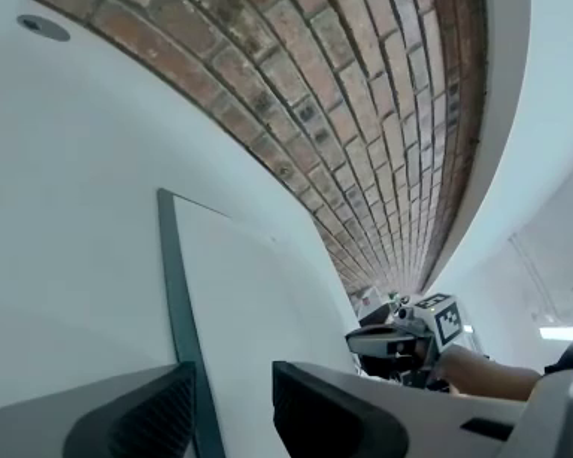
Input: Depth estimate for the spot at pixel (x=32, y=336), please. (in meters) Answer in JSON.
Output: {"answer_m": 0.043}
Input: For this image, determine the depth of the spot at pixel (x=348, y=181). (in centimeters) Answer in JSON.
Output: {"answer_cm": 71.3}
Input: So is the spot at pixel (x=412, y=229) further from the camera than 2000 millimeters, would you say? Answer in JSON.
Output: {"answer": false}
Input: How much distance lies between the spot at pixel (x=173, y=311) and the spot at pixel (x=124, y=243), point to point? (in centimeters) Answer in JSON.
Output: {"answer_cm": 4.8}
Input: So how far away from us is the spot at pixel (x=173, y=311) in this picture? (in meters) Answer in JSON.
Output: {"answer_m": 0.109}
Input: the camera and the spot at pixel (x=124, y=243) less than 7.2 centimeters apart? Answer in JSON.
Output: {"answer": false}
